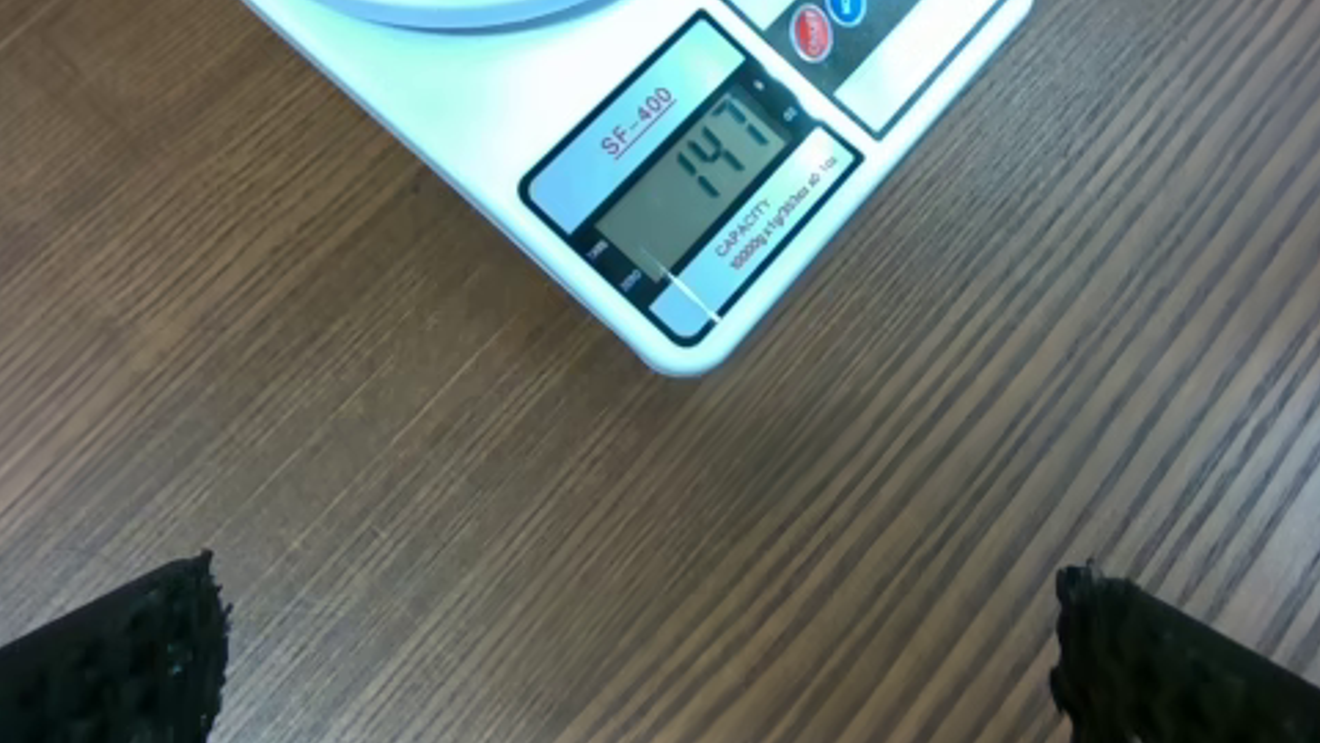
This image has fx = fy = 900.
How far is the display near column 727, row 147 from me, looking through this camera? Approximately 21.6 centimeters.
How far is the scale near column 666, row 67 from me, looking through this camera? Approximately 21.8 centimeters.
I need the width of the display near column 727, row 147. About 2.0 centimeters, judging by the image.
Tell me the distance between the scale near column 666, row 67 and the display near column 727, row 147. Just about 2.5 centimeters.
